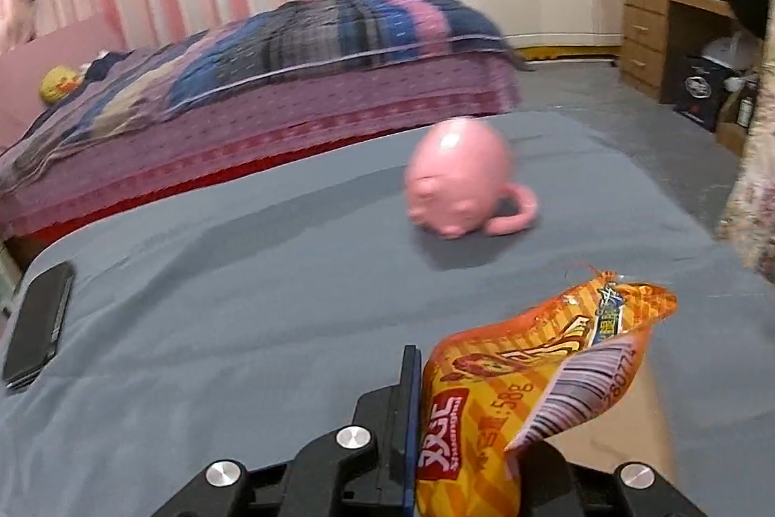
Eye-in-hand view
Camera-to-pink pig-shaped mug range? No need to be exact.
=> 29 cm.
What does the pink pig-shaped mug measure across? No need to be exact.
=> 8 cm.
